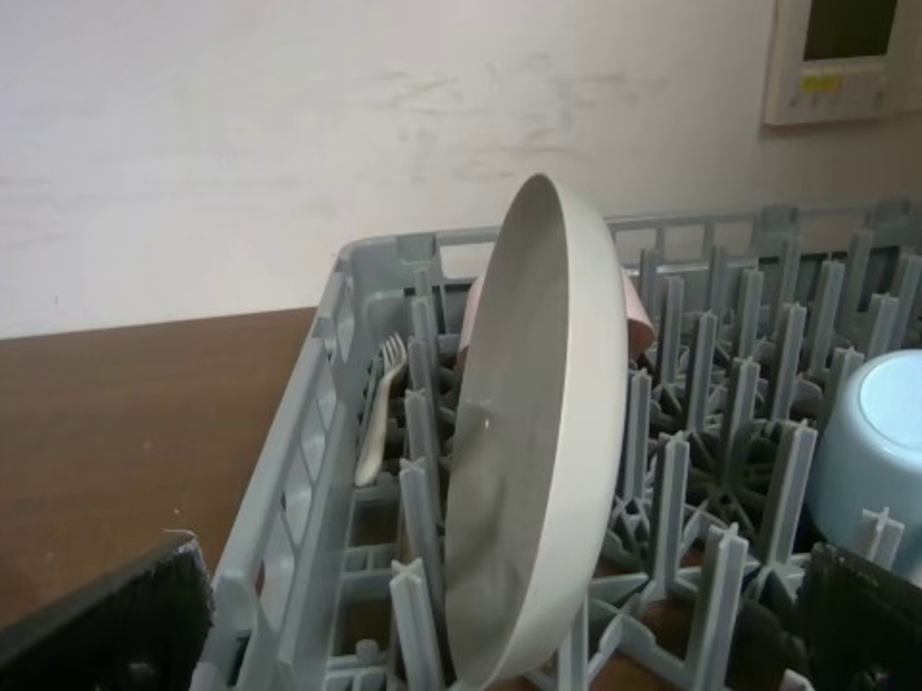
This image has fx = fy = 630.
distance from camera to the plate @ (554, 453) (cm)? Number only.
Answer:
15.2
right of the claw: the plate @ (554, 453)? Return a boolean.
Answer:
true
